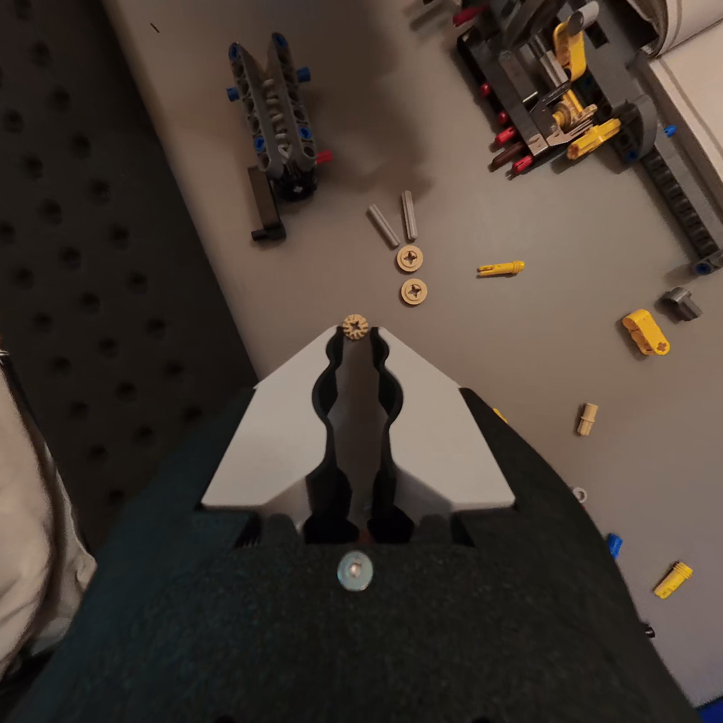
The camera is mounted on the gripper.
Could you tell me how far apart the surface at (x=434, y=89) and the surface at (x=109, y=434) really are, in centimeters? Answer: I'd say 22.6 centimeters.
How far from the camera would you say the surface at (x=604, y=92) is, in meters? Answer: Somewhere near 0.142 meters.
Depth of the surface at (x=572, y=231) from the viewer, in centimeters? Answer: 15.2 centimeters, roughly.
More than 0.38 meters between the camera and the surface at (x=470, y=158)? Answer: no
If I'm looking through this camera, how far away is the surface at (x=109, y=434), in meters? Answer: Roughly 0.136 meters.
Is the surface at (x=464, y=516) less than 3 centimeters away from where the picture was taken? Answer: no
